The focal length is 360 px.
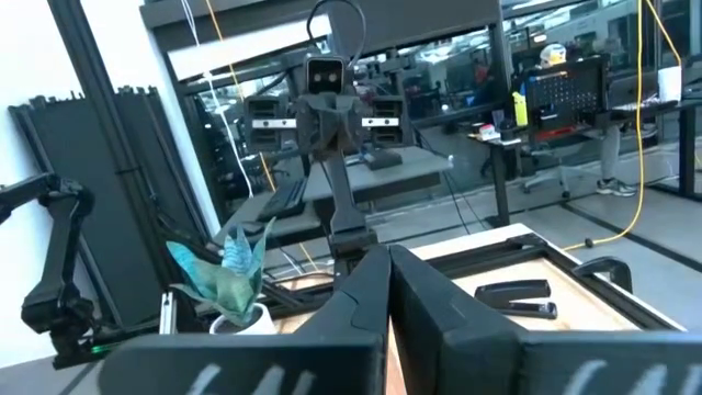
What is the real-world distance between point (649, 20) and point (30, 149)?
4.898 meters

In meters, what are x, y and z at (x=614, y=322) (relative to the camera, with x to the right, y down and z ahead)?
(0.358, 0.174, 0.490)

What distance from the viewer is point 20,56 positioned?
8.277ft

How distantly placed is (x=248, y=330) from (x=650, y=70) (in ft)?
10.715

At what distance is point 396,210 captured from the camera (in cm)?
360.9

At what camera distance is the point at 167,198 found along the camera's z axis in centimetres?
303.5

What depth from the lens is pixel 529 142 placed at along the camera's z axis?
2.199 meters

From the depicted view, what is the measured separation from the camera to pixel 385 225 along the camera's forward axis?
3349 mm

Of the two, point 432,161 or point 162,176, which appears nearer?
point 432,161

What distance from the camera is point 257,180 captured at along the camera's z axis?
11.851 ft

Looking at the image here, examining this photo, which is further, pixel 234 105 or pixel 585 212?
pixel 234 105

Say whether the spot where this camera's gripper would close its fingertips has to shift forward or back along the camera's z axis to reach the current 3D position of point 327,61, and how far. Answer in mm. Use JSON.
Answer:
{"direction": "forward", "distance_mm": 345}

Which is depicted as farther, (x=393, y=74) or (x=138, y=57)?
(x=138, y=57)

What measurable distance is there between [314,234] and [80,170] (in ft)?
7.944

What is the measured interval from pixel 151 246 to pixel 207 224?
3061 mm

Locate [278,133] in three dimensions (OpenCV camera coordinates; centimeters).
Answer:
(-9.0, -7.2, 40.0)

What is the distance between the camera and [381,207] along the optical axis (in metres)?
3.620

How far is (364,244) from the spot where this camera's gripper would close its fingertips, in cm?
56.4

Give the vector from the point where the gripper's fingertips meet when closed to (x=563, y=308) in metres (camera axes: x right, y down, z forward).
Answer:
(0.305, 0.152, 0.431)

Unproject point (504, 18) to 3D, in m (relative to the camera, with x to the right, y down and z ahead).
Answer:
(1.423, -1.747, 3.431)

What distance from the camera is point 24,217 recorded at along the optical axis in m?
2.409

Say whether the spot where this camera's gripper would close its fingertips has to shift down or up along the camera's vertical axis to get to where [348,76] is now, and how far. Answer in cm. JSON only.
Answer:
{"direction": "up", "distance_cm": 17.3}

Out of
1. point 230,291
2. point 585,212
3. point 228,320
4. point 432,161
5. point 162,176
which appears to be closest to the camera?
point 230,291

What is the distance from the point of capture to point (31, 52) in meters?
2.584

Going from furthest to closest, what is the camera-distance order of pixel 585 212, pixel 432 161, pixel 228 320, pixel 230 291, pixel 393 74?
pixel 585 212 → pixel 393 74 → pixel 432 161 → pixel 228 320 → pixel 230 291

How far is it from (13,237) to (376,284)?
127.57 inches

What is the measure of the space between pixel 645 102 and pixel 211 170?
359.0 cm
